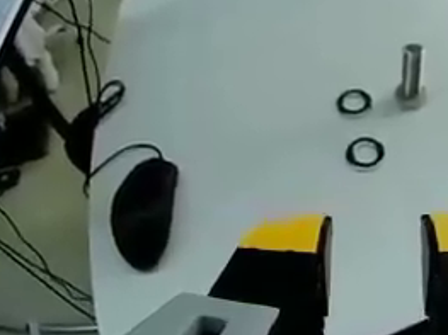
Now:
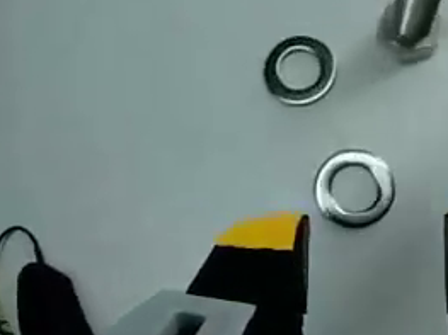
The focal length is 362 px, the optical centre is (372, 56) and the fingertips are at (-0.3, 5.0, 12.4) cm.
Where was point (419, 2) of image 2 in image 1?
[411, 74]
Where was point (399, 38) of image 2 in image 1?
[403, 95]
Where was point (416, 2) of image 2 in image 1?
[410, 74]
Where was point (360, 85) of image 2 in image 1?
[380, 118]
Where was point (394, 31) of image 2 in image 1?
[402, 91]
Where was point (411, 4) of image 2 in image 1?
[408, 75]
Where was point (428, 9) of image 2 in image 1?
[415, 77]
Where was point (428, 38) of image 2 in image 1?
[418, 96]
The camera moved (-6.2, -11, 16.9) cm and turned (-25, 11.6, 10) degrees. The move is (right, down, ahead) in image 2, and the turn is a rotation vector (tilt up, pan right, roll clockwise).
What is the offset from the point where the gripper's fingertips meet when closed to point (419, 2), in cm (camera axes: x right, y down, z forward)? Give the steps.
Same point in image 1: (411, 74)
Lens distortion: small
Without the rotation = (411, 74) rotated by (25, -11.6, -10) degrees = (325, -92)
Parallax in x = 325 - 419 = -94 px
Pixels from centre = 325 - 372 = -47 px
Depth = (focal length * move right - pixels from centre * move ahead) / parallax = (362 * (-6.2) - (-47) * 16.9) / (-94) = (-2244.4 - (-794.3)) / (-94) = -1450.1 / (-94) = 15.4 cm
Right of the camera = (x - centre x) * depth / focal length = (419 - 372) * 15.4 / 362 = 2.0 cm
Down from the camera = (y - centre y) * depth / focal length = (2 - 56) * 15.4 / 362 = -2.3 cm
Offset = (right, down, depth) - fingertips = (2.0, -2.3, 15.4) - (-0.3, 5.0, 12.4) = (2.3, -7.3, 3.0) cm
Between the fingers? no
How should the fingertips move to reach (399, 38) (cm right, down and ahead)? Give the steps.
Same point in image 1: (403, 95)
Lens distortion: small
Without the rotation = (403, 95) rotated by (25, -11.6, -10) degrees = (320, -67)
Parallax in y = -67 - 38 = -105 px
Pixels from centre = -67 - 56 = -123 px
Depth = (focal length * move down - pixels from centre * move ahead) / parallax = (362 * (-11) - (-123) * 16.9) / (-105) = (-3982 - (-2078.7)) / (-105) = -1903.3 / (-105) = 18.1 cm
Right of the camera = (x - centre x) * depth / focal length = (399 - 372) * 18.1 / 362 = 1.4 cm
Down from the camera = (y - centre y) * depth / focal length = (38 - 56) * 18.1 / 362 = -0.9 cm
Offset = (right, down, depth) - fingertips = (1.4, -0.9, 18.1) - (-0.3, 5.0, 12.4) = (1.7, -5.9, 5.7) cm
Between the fingers? no
